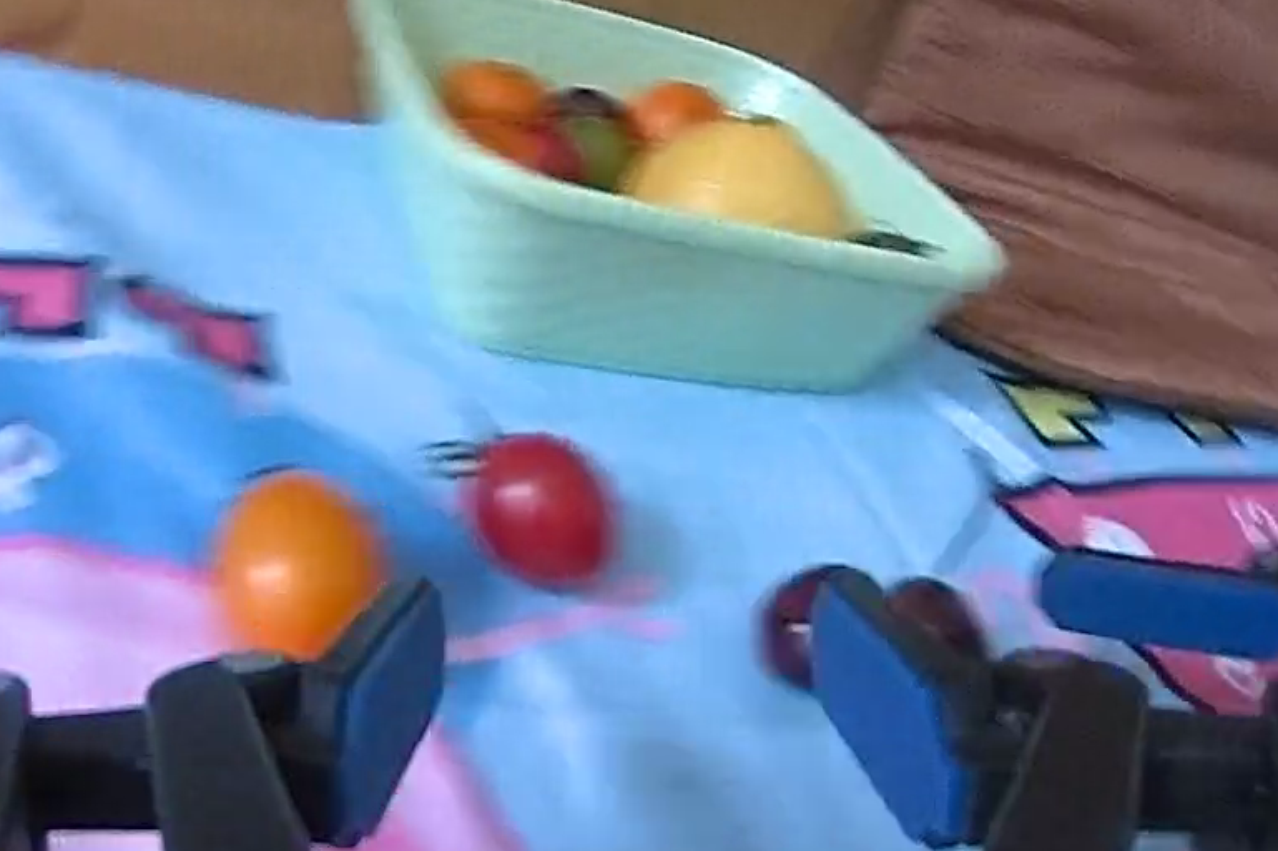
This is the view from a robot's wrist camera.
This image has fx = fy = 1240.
Suppose the image is rotated so its left edge becomes the top edge. Would the orange tomato located at (298,562) be below or above the red tomato located at (544,507)? -> above
If the frame were rotated by two half-turns, where would the red tomato located at (544,507) sit relative to the orange tomato located at (298,562), left or right? -> right
